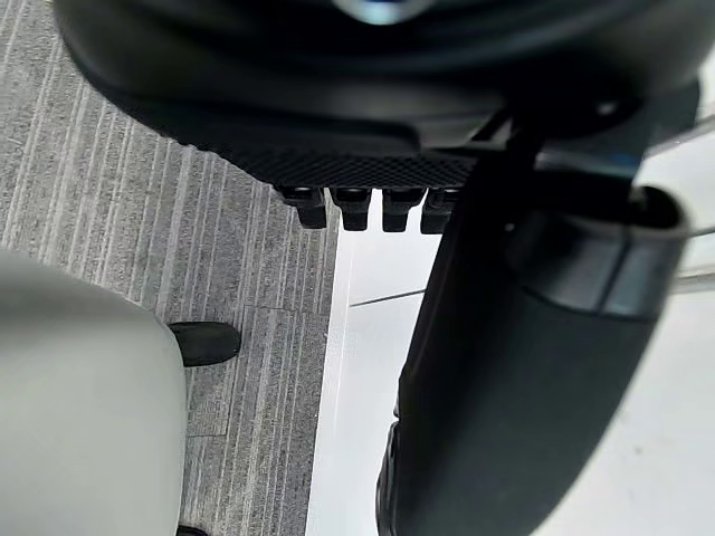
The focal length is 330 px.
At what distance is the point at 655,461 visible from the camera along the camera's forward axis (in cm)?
15.0

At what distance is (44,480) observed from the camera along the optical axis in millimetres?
129

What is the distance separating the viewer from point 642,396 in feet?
0.520

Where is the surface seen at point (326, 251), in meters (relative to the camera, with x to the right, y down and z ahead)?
(-0.094, -0.064, 0.645)

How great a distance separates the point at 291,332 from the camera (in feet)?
1.981

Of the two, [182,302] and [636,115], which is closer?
[636,115]

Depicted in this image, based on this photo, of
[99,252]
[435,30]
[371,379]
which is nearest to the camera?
[435,30]

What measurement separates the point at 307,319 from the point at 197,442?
0.259 m

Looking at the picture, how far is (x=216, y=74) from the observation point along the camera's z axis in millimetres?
41

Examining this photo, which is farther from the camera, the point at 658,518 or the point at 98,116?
the point at 98,116

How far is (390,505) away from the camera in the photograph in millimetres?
61

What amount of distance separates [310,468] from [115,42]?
66.2 cm

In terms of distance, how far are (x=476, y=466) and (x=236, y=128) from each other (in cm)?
6.1

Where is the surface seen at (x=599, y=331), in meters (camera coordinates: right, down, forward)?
(0.027, 0.006, 0.041)

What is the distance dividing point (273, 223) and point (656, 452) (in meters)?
0.587

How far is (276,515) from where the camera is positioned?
561 mm

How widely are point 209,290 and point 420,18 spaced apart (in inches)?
23.45

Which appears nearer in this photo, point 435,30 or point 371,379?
point 435,30

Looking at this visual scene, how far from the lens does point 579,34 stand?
0.121 feet

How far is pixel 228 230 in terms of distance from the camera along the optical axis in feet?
1.902

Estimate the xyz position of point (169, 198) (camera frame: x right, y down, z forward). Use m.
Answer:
(-0.341, -0.143, 0.550)

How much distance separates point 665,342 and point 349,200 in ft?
0.514

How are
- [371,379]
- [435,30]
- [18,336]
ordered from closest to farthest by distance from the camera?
[435,30] < [18,336] < [371,379]
